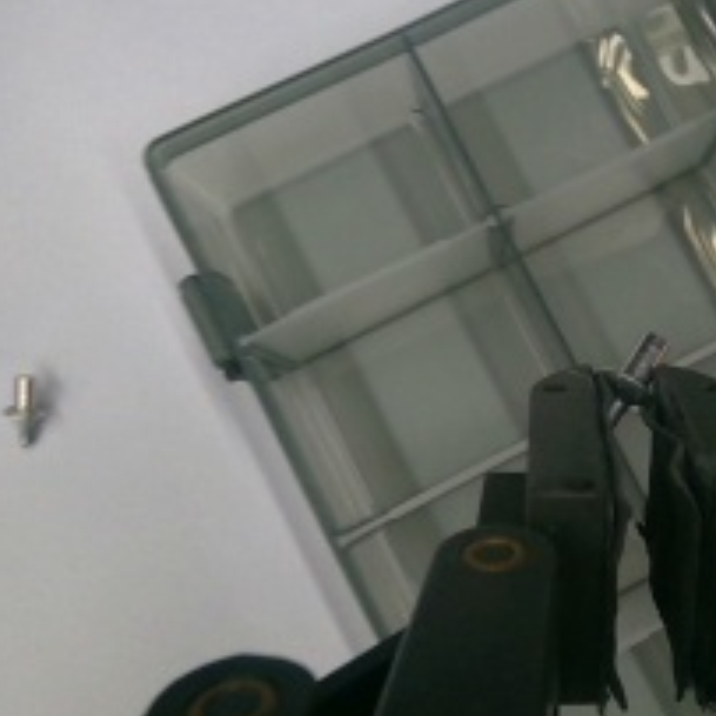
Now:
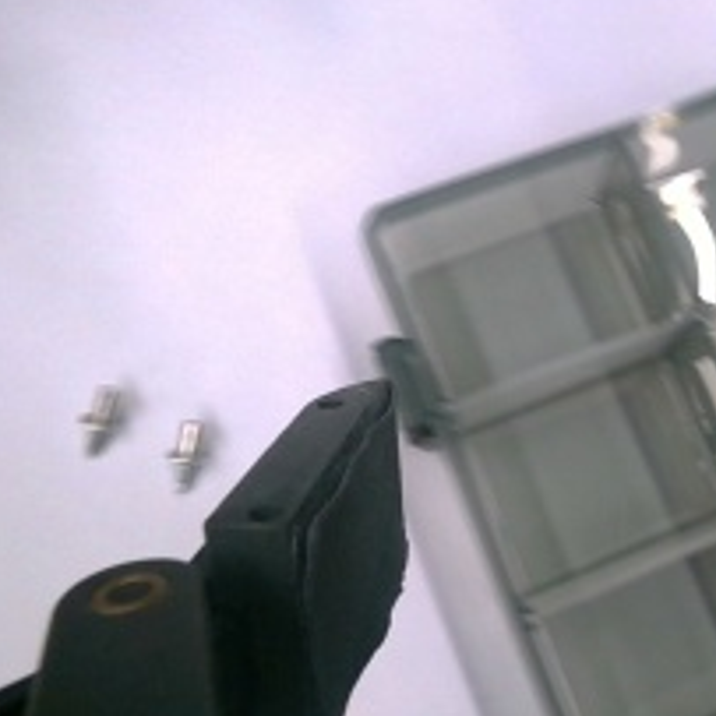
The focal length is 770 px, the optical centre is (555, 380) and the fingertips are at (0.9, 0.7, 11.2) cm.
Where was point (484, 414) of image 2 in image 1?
[307, 341]
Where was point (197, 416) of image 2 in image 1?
[30, 370]
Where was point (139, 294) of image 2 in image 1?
out of view
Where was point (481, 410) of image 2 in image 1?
[295, 338]
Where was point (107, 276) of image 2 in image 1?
out of view
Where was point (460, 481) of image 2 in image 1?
[269, 415]
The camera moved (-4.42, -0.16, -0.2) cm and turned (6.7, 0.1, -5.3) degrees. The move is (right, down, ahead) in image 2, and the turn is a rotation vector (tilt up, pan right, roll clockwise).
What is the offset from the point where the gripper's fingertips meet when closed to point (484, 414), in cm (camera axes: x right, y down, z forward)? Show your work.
Match in image 1: (307, 341)
Lens distortion: small
Without the rotation = (307, 341) rotated by (-6.7, -0.1, 5.3) degrees = (306, 408)
Disparity in x = 306 - 484 = -178 px
Pixels from centre = 306 - 555 = -249 px
Depth = (focal length * move right - pixels from centre * move ahead) / disparity = (770 * (-4.42) - (-249) * (-0.2)) / (-178) = (-3403.4 - 49.8) / (-178) = -3453.2 / (-178) = 19.4 cm
Right of the camera = (x - centre x) * depth / focal length = (484 - 555) * 19.4 / 770 = -1.8 cm
Down from the camera = (y - centre y) * depth / focal length = (414 - 380) * 19.4 / 770 = 0.9 cm
From the fingertips = (right, down, depth) - fingertips = (-1.8, 0.9, 19.4) - (0.9, 0.7, 11.2) = (-2.7, 0.2, 8.2) cm
Between the fingers? no
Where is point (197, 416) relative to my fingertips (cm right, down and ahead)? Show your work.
Match in image 1: (30, 370)
Lens distortion: small
Without the rotation = (30, 370) rotated by (-6.7, -0.1, 5.3) degrees = (26, 411)
Disparity in x = 26 - 197 = -171 px
Pixels from centre = 26 - 555 = -529 px
Depth = (focal length * move right - pixels from centre * move ahead) / disparity = (770 * (-4.42) - (-529) * (-0.2)) / (-171) = (-3403.4 - 105.8) / (-171) = -3509.2 / (-171) = 20.5 cm
Right of the camera = (x - centre x) * depth / focal length = (197 - 555) * 20.5 / 770 = -9.5 cm
Down from the camera = (y - centre y) * depth / focal length = (416 - 380) * 20.5 / 770 = 1.0 cm
From the fingertips = (right, down, depth) - fingertips = (-9.5, 1.0, 20.5) - (0.9, 0.7, 11.2) = (-10.4, 0.3, 9.3) cm
Between the fingers? no
